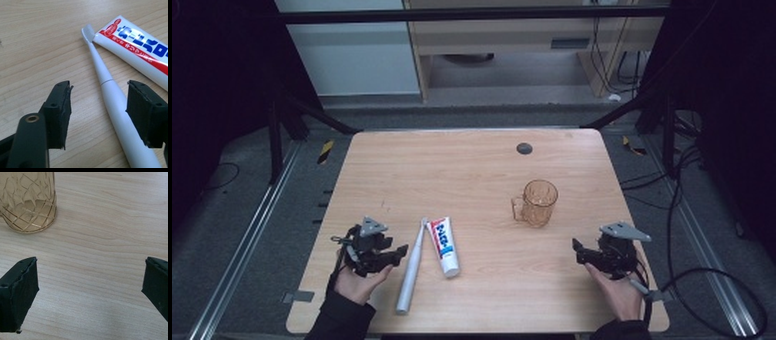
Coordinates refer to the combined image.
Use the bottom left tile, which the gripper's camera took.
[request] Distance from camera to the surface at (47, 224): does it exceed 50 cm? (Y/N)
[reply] N
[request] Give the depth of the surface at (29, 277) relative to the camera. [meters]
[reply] 0.081
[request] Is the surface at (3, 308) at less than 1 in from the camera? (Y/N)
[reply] N
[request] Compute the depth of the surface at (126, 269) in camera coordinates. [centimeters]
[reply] 16.6
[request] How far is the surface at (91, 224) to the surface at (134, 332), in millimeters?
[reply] 133
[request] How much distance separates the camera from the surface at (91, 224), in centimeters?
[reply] 20.2
